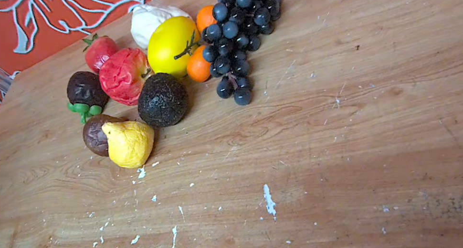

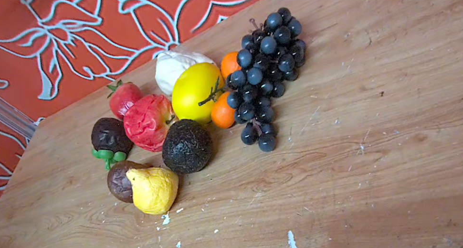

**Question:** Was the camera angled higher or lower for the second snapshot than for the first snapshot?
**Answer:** Higher

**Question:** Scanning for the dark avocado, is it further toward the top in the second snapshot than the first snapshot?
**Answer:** No

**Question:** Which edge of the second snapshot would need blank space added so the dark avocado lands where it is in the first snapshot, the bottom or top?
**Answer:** Bottom

